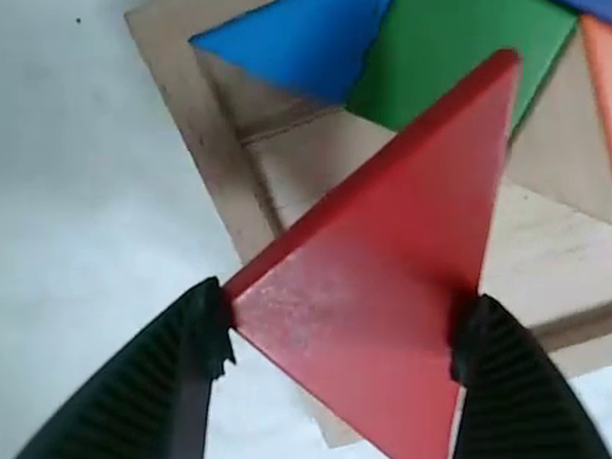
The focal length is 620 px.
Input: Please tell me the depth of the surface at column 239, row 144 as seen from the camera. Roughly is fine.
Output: 14 centimeters
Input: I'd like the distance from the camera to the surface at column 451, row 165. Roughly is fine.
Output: 11 centimeters
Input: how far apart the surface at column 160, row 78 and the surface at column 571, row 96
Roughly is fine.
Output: 8 centimeters
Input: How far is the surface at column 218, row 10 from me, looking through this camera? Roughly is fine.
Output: 12 centimeters
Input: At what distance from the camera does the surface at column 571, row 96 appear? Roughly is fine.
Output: 13 centimeters
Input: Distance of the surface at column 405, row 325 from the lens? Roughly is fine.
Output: 12 centimeters
